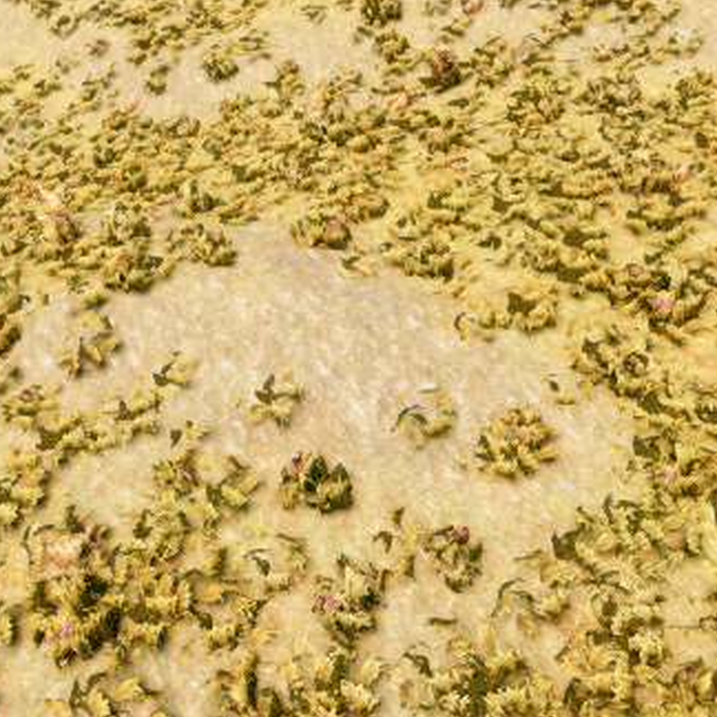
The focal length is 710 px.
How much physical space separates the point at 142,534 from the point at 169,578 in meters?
0.52

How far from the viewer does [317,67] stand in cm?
1248

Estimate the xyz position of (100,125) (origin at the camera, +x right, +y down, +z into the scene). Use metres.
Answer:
(-4.88, -4.40, 12.67)

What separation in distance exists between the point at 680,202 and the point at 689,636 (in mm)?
5600

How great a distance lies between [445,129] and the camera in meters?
10.5

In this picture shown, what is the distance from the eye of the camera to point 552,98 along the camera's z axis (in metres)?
11.3

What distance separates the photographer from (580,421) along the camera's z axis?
7.58m

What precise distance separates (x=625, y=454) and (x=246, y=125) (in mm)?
7740

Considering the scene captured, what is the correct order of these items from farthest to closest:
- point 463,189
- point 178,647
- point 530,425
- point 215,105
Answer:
point 215,105 > point 463,189 > point 530,425 > point 178,647

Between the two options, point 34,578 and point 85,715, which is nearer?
point 85,715

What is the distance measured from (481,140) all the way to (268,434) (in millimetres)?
6023

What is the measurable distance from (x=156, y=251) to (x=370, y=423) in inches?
135

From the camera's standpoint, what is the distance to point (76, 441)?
261 inches

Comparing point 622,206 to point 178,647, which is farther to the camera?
point 622,206

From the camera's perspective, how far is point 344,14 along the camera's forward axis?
1337 centimetres

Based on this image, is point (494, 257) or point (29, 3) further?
point (29, 3)

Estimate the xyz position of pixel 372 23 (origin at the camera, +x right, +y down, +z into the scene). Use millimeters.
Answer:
(187, -6195, 13127)

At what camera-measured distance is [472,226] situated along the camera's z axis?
9265 mm

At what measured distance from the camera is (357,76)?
40.2 ft

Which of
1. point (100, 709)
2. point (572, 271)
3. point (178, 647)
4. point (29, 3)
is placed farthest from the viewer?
point (29, 3)

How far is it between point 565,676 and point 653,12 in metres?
10.8

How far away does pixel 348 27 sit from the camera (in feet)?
43.3

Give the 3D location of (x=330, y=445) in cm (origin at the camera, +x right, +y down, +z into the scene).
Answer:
(-32, 87, 713)
